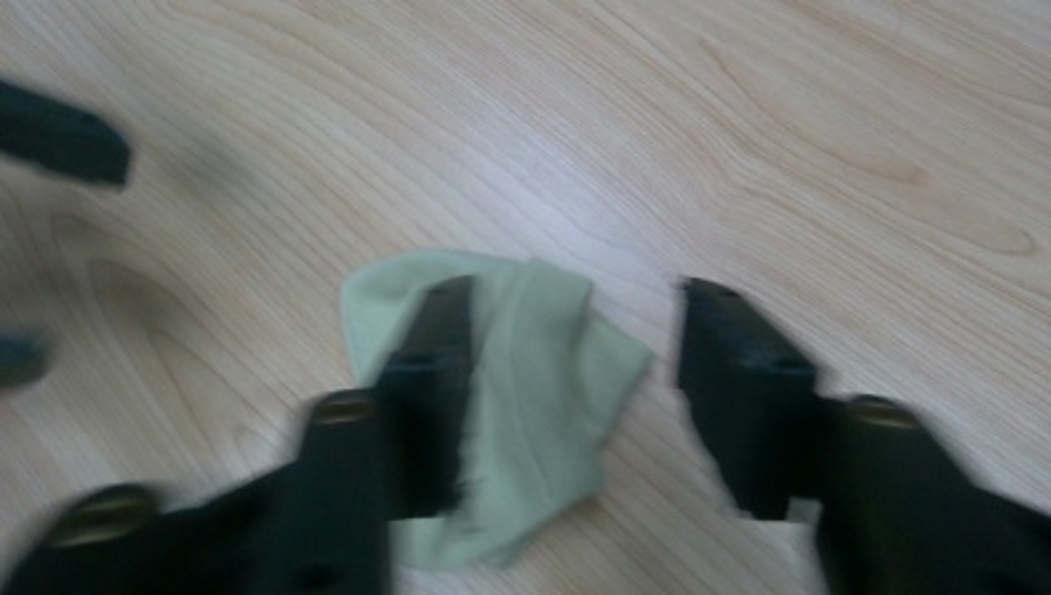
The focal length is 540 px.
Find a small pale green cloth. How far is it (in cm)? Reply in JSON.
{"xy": [558, 365], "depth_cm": 16.9}
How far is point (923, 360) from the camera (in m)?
0.173
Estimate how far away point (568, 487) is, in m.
0.157
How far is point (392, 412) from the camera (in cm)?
7.3
